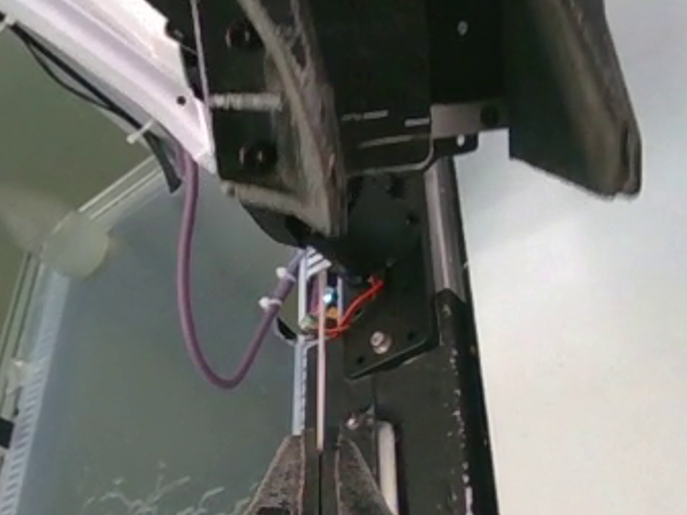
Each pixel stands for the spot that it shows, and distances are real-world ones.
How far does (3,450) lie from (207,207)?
12.37 inches

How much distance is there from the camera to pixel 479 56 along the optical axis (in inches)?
9.90

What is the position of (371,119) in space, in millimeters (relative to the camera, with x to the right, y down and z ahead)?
(7, -37, 243)

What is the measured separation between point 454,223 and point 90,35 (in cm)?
26.0

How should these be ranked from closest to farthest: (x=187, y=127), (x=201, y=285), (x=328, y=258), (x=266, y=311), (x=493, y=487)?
(x=493, y=487) → (x=187, y=127) → (x=328, y=258) → (x=266, y=311) → (x=201, y=285)

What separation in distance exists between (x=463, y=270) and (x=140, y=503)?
0.303 m

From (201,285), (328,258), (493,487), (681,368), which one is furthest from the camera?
(201,285)

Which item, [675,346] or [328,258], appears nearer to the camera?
[675,346]

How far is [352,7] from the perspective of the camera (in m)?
0.238

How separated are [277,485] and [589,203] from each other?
0.452 meters

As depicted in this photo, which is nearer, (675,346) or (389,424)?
(675,346)

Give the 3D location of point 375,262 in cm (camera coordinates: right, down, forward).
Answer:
(2.1, 0.5, 60.7)

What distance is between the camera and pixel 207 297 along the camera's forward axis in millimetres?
757

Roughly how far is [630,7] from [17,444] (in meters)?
0.655

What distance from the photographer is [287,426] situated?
1.946 feet

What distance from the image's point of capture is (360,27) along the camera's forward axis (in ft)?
0.783

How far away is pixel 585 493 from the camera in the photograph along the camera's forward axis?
0.427 metres

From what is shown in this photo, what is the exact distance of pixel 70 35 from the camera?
495 millimetres

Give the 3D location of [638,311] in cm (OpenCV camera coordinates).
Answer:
(15.6, 2.9, 46.9)

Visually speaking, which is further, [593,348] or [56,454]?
[56,454]

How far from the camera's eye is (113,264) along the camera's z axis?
91.3 centimetres

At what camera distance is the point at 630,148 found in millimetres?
176

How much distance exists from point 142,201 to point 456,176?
17.18 inches
